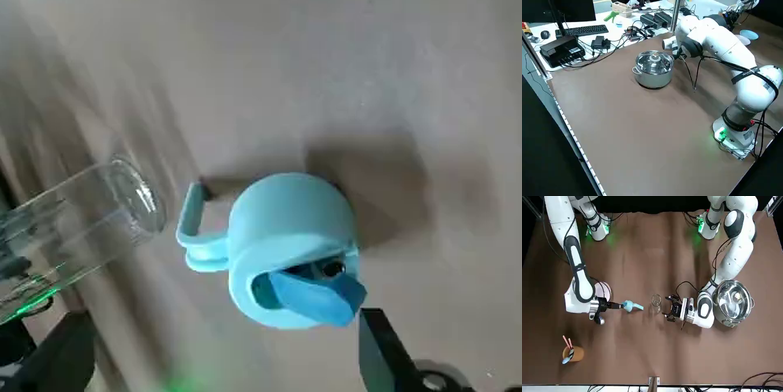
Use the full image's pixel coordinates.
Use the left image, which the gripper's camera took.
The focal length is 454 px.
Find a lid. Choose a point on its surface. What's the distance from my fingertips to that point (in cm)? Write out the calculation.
Where the fingertips would meet: at (229, 314), depth: about 15.6 cm
Lid: at (290, 250), depth: about 19.1 cm
Forward = object depth - fingertip depth = 19.1 - 15.6 = 3.5 cm
Right of the fingertips: about 2.4 cm
Down from the fingertips: about -1.4 cm
Total distance = sqrt(forward^2 + right^2 + down^2) = sqrt(3.5^2 + 2.4^2 + (-1.4)^2) = 4.5 cm
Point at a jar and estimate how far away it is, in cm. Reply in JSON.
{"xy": [54, 235], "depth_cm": 32.8}
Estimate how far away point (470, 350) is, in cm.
22.1
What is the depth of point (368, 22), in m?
0.183
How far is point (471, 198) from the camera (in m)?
0.186
